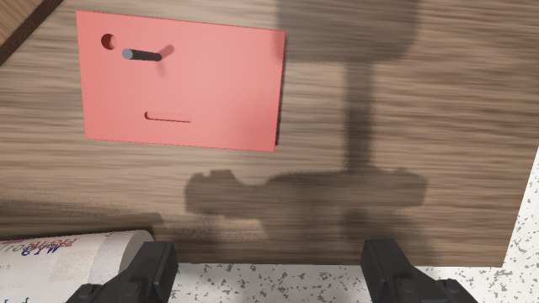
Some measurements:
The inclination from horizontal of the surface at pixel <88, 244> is 85°.
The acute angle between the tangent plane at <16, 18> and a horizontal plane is 1°.
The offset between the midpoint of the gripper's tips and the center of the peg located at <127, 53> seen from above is 3.9 inches.
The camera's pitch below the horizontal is 74°.
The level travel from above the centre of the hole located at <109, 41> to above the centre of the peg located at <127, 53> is 1.0 inches.
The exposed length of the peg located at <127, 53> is 1.6 inches.
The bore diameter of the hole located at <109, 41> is 0.3 inches.
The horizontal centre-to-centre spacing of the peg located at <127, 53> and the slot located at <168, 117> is 1.3 inches.
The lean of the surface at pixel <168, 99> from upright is 90°.
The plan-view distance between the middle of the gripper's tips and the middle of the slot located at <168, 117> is 2.9 inches.
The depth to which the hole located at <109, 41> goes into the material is 0.4 inches.
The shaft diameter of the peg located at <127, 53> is 0.2 inches.
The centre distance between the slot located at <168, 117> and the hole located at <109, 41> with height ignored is 2.0 inches.
